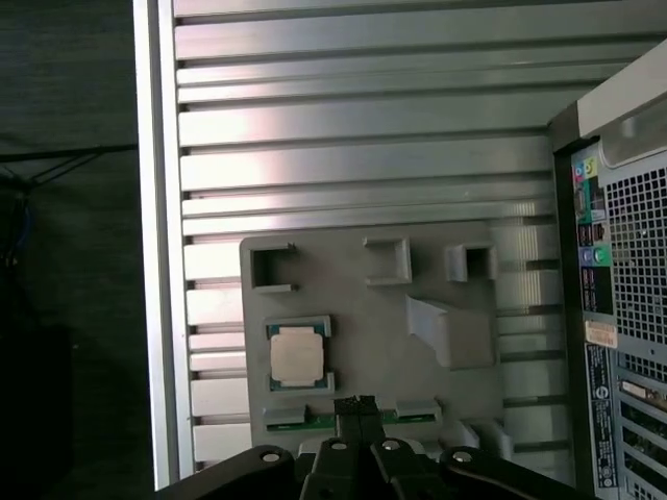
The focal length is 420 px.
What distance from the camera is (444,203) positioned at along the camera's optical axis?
0.365 metres

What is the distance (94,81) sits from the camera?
123.9 cm

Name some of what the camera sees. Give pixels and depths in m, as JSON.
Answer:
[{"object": "cpu", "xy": [297, 353], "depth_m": 0.342}, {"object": "computer case", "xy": [624, 313], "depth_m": 0.297}, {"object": "grey holder", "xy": [353, 282], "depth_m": 0.358}, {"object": "thin green strip", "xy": [321, 422], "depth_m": 0.338}]

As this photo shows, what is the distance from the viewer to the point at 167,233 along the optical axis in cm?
37.3

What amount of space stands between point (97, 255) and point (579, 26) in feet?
4.144

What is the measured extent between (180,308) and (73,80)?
123.2cm

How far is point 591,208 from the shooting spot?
1.064 ft

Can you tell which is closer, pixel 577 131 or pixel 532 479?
pixel 532 479

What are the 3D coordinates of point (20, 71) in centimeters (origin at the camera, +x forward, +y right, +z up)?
(124.5, -94.7, 55.7)

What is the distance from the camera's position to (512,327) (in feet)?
1.186

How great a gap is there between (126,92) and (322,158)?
113.5 centimetres

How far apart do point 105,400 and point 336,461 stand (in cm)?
132.1

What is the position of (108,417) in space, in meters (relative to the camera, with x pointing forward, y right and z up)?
(1.184, -0.644, -0.471)

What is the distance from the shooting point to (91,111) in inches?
48.77

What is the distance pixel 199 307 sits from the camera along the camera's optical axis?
36.6 cm

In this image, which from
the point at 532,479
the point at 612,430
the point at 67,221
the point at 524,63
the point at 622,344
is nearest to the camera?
the point at 532,479

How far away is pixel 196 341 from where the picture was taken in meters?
0.365

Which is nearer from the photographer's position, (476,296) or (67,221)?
(476,296)
